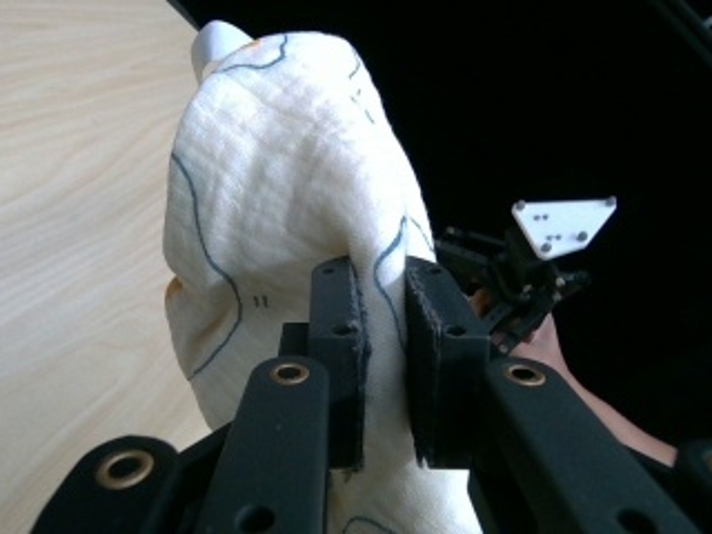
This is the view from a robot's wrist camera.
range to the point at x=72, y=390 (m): 0.240
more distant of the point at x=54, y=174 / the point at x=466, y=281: point at x=466, y=281
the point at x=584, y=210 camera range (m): 0.370
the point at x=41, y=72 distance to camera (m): 0.345
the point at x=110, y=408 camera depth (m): 0.247
